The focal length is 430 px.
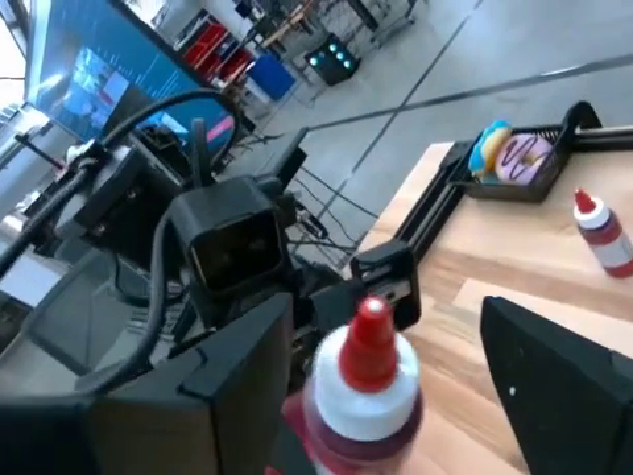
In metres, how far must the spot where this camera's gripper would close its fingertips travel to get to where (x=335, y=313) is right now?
0.111

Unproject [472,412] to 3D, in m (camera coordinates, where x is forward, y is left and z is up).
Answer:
(0.451, -0.170, -0.190)

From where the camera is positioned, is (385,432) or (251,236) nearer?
(385,432)

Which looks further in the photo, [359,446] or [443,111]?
[443,111]

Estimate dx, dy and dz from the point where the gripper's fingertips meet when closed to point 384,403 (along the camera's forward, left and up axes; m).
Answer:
(0.002, 0.001, -0.024)

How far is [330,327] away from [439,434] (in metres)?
0.331

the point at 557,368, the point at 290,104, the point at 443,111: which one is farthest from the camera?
the point at 290,104

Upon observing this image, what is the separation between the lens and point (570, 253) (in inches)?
19.02

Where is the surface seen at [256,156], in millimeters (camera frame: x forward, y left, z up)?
(1244, 169, 232)

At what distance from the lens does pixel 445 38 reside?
147.85 inches

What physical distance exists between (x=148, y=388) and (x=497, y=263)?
559 mm

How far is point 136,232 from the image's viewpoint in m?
0.258

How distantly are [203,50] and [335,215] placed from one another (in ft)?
12.334

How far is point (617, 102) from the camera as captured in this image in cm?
187.0

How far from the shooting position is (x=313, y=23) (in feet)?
16.989

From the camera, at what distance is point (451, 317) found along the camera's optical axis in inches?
21.88

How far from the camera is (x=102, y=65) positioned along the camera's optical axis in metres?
0.848

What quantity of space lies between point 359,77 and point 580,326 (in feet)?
15.774

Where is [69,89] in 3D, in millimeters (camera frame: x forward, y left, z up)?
(984, 543, 327)

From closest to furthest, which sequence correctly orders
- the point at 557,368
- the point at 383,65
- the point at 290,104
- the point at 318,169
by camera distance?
1. the point at 557,368
2. the point at 318,169
3. the point at 383,65
4. the point at 290,104

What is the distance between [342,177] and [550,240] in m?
2.909

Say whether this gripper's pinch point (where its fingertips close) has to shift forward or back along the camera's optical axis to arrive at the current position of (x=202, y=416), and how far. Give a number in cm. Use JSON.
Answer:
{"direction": "back", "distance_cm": 4.9}

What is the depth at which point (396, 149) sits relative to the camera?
3.132 meters

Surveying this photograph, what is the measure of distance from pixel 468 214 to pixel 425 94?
9.844 feet

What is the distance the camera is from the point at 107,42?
2.567 ft

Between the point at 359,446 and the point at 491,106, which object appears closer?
the point at 359,446

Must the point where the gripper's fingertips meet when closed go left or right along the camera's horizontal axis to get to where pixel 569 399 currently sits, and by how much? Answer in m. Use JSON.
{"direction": "right", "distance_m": 0.022}
